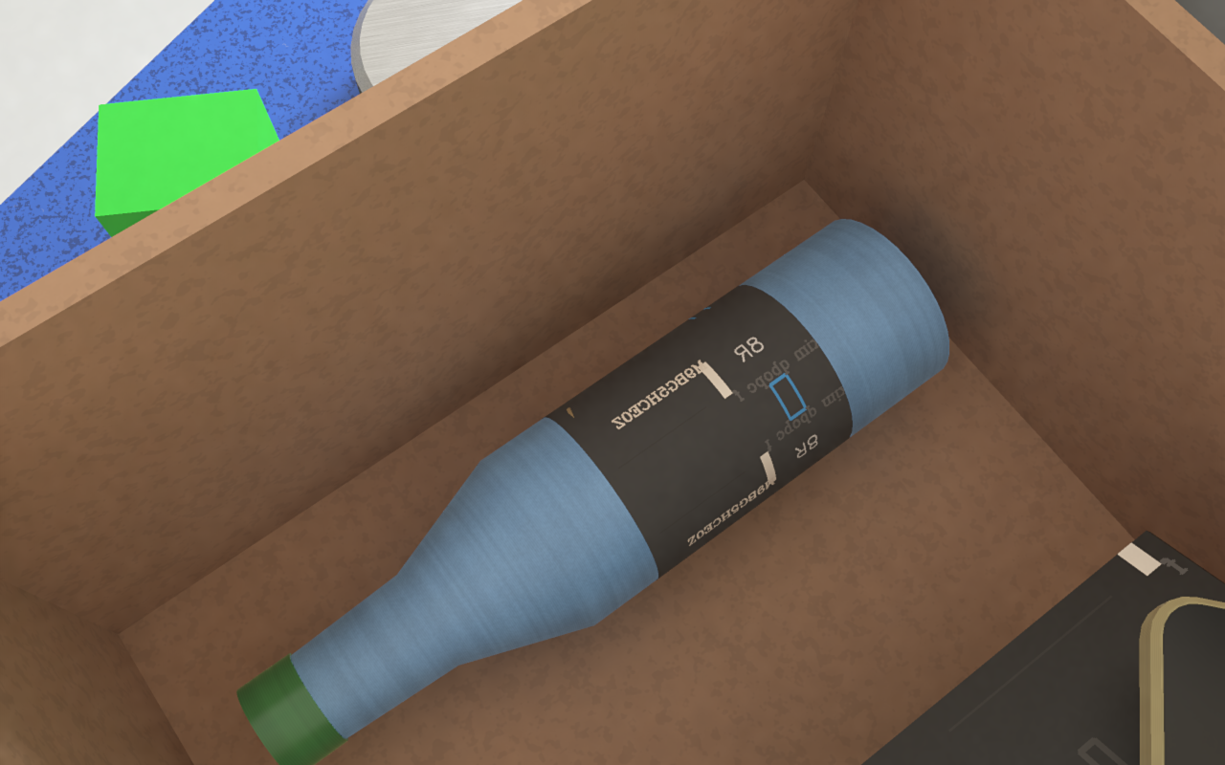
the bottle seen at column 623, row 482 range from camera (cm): 33.4
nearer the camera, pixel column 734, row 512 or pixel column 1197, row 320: pixel column 1197, row 320
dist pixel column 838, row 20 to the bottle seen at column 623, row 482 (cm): 15.0
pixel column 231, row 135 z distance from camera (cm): 35.4
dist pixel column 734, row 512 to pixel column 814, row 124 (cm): 14.0
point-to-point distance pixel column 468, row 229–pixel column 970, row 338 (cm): 18.7
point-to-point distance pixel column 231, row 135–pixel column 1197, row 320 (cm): 27.4
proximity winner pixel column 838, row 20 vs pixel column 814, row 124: pixel column 838, row 20
